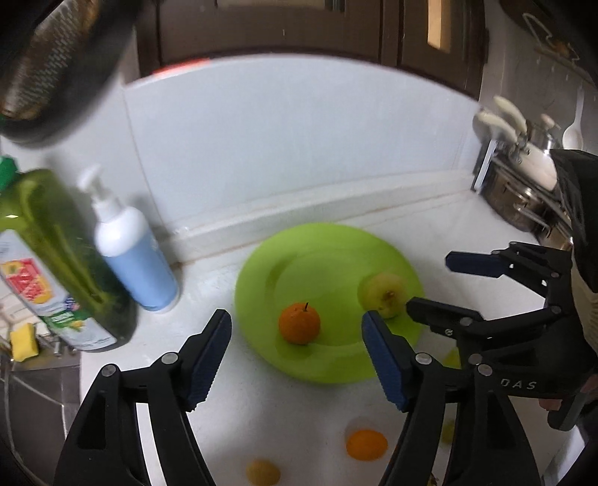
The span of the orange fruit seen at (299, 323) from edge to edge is 3.9 centimeters.
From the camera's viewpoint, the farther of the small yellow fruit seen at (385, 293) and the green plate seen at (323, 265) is the green plate.
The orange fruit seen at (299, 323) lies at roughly 20.2 centimeters from the camera.
